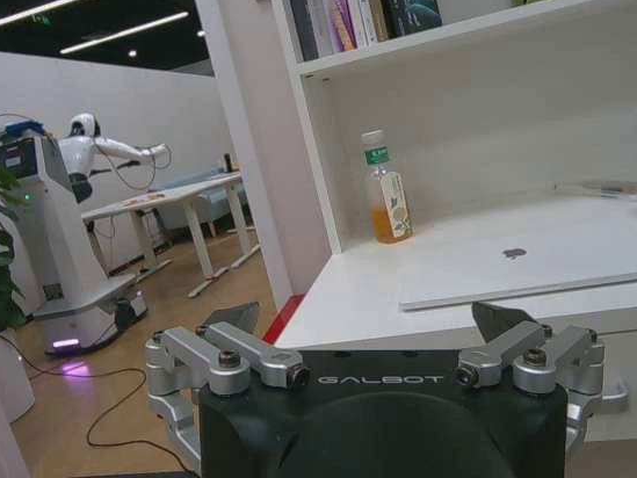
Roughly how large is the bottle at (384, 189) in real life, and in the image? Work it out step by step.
Real span ≈ 19.5 cm
Edges: (374, 132), (394, 241)
Apparent span = √((394 - 374)² + (241 - 132)²) = 111 px
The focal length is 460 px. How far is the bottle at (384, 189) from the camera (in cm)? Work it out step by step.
Depth = focal length · real span / apparent span = 460 · 19.5 / 111 = 80.8 cm
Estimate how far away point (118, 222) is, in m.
4.568
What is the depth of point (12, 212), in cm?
231.9
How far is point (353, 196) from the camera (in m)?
1.015
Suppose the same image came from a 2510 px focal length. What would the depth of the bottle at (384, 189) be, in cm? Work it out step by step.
Depth = focal length · real span / apparent span = 2510 · 19.5 / 111 = 440.9 cm
